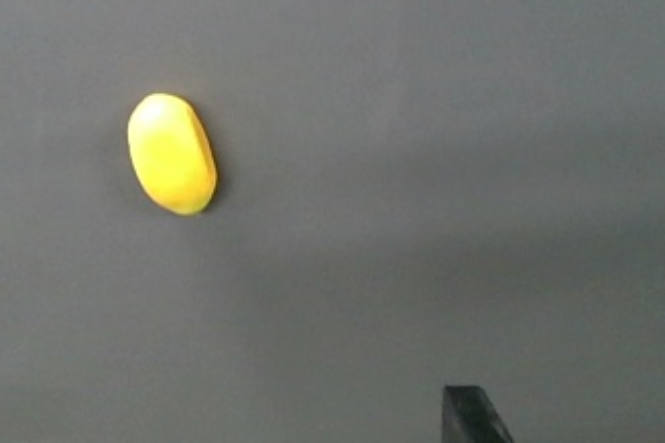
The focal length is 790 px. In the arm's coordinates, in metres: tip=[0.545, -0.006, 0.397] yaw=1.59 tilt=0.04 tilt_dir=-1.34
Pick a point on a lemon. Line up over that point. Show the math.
Lemon: pixel (169, 151)
Going straight down, the gripper lands at: (264, 116)
Gap right in the image ≈ -0.060 m
Gap up in the image ≈ -0.017 m
Image right, in the arm's axes = (cos(yaw), sin(yaw)) = (cos(1.59), sin(1.59)) = (-0.019, 1.000)
Image up, in the arm's axes = (-sin(yaw), cos(yaw)) = (-1.000, -0.019)
Move = gap right × image right + gap up × image up = -0.060 × (-0.019, 1.000) + (-0.017) × (-1.000, -0.019) = (0.018, -0.060) m
Target = tip + move = (0.545, -0.006) + (0.018, -0.060) = (0.563, -0.066) m
Length of the move = √(0.018² + (-0.060)²) = 0.063 m
Lined up already (within 0.02 m)? 0.063 ≥ 0.02, so no
